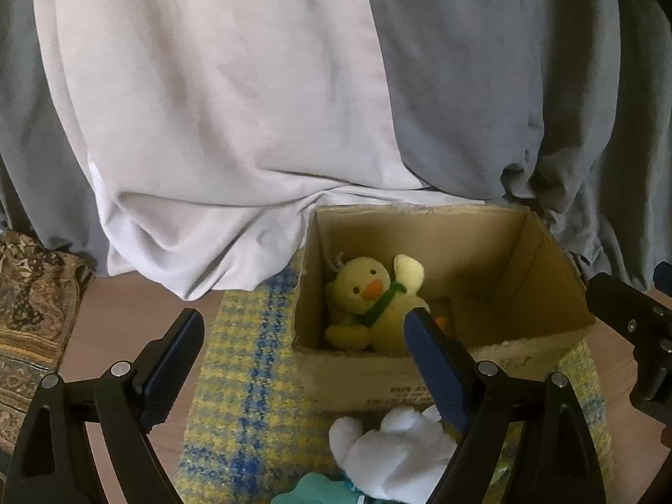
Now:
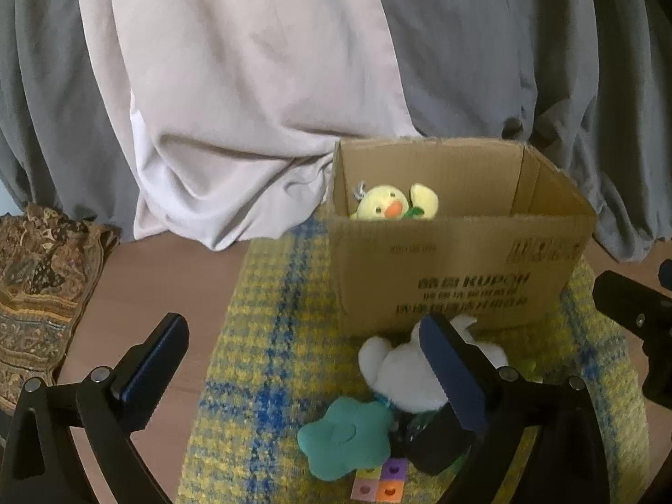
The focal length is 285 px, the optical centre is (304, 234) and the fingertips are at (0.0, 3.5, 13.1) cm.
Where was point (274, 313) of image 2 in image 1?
[247, 379]
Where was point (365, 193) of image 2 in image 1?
[343, 264]
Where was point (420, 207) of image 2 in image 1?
[403, 284]
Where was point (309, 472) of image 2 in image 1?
out of view
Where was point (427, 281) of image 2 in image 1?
[399, 388]
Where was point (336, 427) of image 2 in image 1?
[305, 503]
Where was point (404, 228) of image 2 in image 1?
[375, 361]
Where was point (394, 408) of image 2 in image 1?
[358, 492]
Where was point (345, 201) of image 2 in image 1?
[322, 270]
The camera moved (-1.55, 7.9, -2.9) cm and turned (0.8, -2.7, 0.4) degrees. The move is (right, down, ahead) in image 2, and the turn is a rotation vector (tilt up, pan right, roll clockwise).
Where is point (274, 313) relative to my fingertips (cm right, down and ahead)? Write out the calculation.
In image 1: (247, 379)
Lens distortion: too large to triangulate
Depth ≈ 32.0 cm
Right of the camera ≈ -3.4 cm
Down from the camera ≈ 9.2 cm
Offset = (right, down, depth) − fingertips = (-3.4, 9.2, 32.0) − (0.0, 3.5, 13.1) = (-3.4, 5.7, 18.9) cm
Would closing now pinch that exact spot? no
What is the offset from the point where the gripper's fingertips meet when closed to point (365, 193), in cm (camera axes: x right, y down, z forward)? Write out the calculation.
In image 1: (343, 264)
Lens distortion: small
Corrected for the turn = (343, 264) rotated by (-0.8, 2.7, -0.4) degrees = (357, 268)
Parallax in y = 268 − 193 = 75 px
Pixels from centre = 268 − 234 = 34 px
Depth = (focal length × move down − pixels from centre × move ahead) / parallax = (285 × 7.9 − 34 × (-2.9)) / 75 = (2251.5 − (-98.6)) / 75 = 2350.1 / 75 = 31.3 cm
Right of the camera ≈ 6.9 cm
Down from the camera ≈ -4.6 cm
Offset = (right, down, depth) − fingertips = (6.9, -4.6, 31.3) − (0.0, 3.5, 13.1) = (6.9, -8.1, 18.2) cm
Would closing now pinch that exact spot? no
